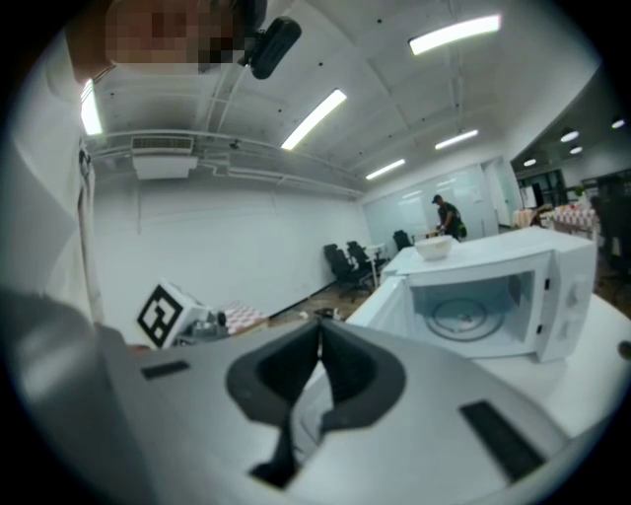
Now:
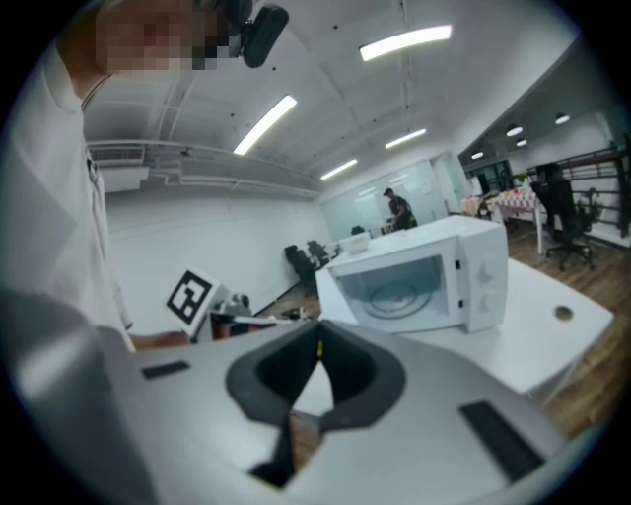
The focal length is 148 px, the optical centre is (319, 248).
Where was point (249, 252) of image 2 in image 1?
[289, 247]
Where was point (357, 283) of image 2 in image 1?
[418, 294]
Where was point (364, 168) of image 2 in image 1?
[411, 169]
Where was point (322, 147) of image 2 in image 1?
[369, 146]
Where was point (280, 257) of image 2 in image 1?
[318, 255]
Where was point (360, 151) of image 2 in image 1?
[408, 151]
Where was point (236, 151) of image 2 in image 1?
[283, 146]
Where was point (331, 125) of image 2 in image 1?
[379, 123]
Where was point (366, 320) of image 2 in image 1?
[428, 337]
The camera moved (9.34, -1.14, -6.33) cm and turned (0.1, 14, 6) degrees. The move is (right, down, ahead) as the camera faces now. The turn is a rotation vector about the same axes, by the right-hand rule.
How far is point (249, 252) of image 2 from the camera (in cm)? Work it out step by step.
Same point in image 1: (289, 247)
Lens distortion: small
With the camera's turn undone = (289, 247) rotated by (-0.1, -14, -6) degrees = (249, 253)
Parallax in y = 253 − 252 = 1 px, too small to triangulate
Depth ≈ 316.2 cm
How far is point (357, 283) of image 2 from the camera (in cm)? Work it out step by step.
Same point in image 1: (418, 294)
Lens distortion: too large to triangulate
Depth ≈ 61.1 cm
